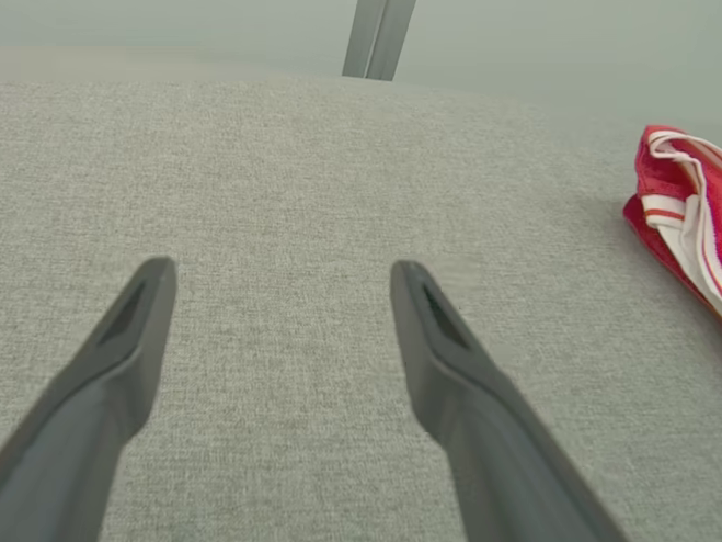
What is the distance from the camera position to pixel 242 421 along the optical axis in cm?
17.9

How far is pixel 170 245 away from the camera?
0.740ft

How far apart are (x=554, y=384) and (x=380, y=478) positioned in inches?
3.39

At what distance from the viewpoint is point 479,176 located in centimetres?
33.1

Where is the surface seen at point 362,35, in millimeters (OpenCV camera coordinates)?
(2, -322, 723)

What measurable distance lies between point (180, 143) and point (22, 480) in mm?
258

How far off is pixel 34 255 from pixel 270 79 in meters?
0.250

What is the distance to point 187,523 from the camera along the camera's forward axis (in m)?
0.153

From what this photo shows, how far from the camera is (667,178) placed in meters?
0.294

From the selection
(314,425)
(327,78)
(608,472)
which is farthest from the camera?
(327,78)

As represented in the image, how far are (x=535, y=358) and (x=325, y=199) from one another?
122 millimetres

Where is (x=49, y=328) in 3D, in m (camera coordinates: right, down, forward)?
(-0.114, 0.022, 0.181)

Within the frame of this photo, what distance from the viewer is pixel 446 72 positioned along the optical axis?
78.6 centimetres

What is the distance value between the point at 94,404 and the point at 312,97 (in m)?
0.345

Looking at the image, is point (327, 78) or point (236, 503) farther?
point (327, 78)

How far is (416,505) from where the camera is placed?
0.178 m

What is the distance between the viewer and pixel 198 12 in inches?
25.72

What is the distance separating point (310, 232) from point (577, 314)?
0.125 metres

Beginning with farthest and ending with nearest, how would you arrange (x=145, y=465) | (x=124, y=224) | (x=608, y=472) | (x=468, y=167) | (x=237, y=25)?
(x=237, y=25), (x=468, y=167), (x=124, y=224), (x=608, y=472), (x=145, y=465)

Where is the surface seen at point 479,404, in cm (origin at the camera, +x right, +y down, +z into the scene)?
(1.6, 1.8, 7.7)

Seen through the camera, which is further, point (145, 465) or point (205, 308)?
point (205, 308)

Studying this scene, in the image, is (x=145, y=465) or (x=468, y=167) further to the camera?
(x=468, y=167)

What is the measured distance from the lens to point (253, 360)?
0.641 feet
